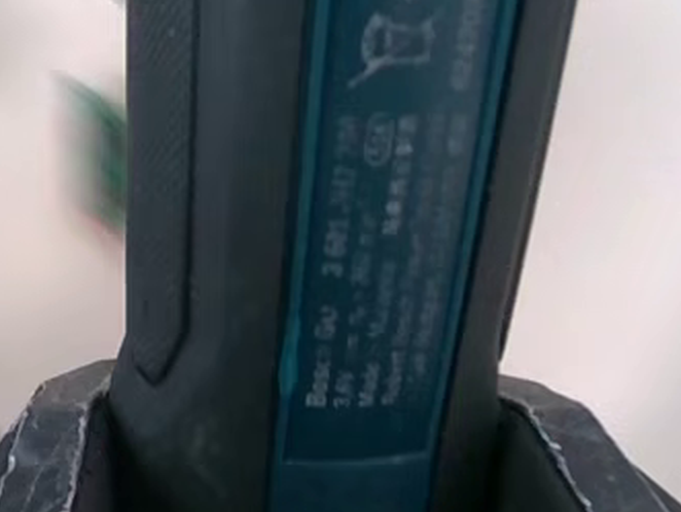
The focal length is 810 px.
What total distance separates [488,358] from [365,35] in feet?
0.093

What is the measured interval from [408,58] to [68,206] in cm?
23.5

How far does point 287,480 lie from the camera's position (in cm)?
6.4

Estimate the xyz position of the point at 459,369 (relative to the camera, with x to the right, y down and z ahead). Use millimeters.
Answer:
(9, 9, 66)

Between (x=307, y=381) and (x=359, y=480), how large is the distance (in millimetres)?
10

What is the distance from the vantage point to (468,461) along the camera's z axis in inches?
2.85

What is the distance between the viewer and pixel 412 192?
0.059m

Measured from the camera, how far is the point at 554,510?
67 mm

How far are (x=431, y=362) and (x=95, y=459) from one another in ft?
0.097

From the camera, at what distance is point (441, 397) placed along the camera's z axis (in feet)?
0.217

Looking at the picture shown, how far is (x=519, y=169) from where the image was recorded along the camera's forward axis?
0.206 ft

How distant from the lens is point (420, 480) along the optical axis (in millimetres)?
68

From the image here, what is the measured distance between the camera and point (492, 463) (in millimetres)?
78

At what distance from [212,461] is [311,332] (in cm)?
1.4

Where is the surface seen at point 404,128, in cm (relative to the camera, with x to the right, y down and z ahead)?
(0.4, -0.9, 5.8)

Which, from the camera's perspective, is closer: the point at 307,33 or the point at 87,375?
the point at 307,33

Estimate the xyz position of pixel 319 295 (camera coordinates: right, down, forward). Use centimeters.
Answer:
(-0.2, 0.3, 5.9)

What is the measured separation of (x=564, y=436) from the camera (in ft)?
0.237
